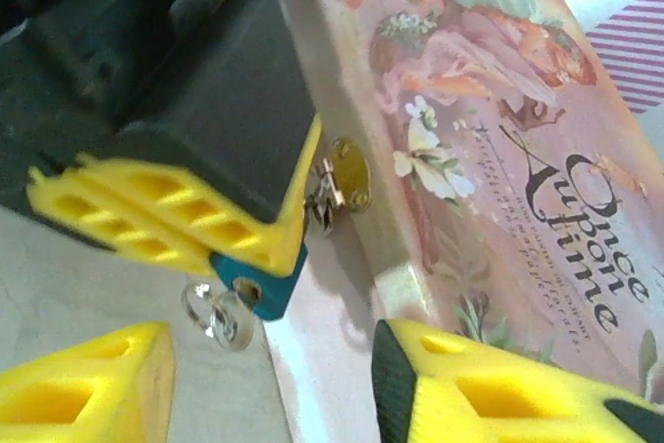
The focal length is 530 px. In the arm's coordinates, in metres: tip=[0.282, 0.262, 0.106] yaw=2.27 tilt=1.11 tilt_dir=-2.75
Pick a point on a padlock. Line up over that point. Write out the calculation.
Padlock: pixel (271, 290)
Spot straight below the gripper: (244, 360)
Error right in the image: about 0.014 m
Error up in the image: about 0.020 m
Image right, in the arm's axes = (cos(yaw), sin(yaw)) = (cos(2.27), sin(2.27)) = (-0.644, 0.765)
Image up, in the arm's axes = (-sin(yaw), cos(yaw)) = (-0.765, -0.644)
Move = error right * image right + error up * image up = 0.014 * (-0.644, 0.765) + 0.020 * (-0.765, -0.644) = (-0.024, -0.002) m
Goal = tip + move = (0.282, 0.262) + (-0.024, -0.002) = (0.258, 0.260) m
Length of the move = sqrt((-0.024)^2 + (-0.002)^2) = 0.024 m
Lined up already (within 0.02 m)? 0.024 >= 0.02, so no
